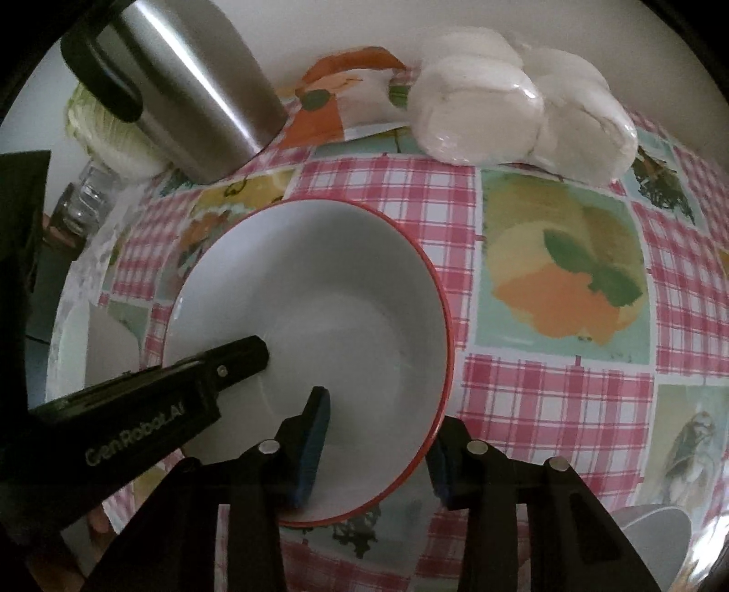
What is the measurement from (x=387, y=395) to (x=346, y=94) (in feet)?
0.64

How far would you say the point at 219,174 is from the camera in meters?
0.21

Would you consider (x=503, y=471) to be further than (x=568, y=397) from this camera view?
No

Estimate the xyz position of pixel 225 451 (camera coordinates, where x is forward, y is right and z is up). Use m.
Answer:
(0.098, -0.061, -0.056)

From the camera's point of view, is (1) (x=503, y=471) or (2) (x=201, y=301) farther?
(2) (x=201, y=301)

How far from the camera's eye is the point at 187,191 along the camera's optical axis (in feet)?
0.76

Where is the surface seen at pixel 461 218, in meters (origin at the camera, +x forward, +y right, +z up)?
(0.144, 0.052, 0.057)

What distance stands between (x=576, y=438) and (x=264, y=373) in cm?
16.2

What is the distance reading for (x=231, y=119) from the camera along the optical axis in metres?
0.17

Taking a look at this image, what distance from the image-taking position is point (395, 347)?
118mm

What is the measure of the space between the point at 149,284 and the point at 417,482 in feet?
0.88

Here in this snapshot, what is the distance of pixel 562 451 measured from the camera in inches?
4.01

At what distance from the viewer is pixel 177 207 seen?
22.6 centimetres

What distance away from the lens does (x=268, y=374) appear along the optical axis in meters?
0.13

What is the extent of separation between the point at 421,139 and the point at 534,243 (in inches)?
3.49

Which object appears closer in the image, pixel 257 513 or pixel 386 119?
pixel 257 513

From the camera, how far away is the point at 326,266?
117 millimetres
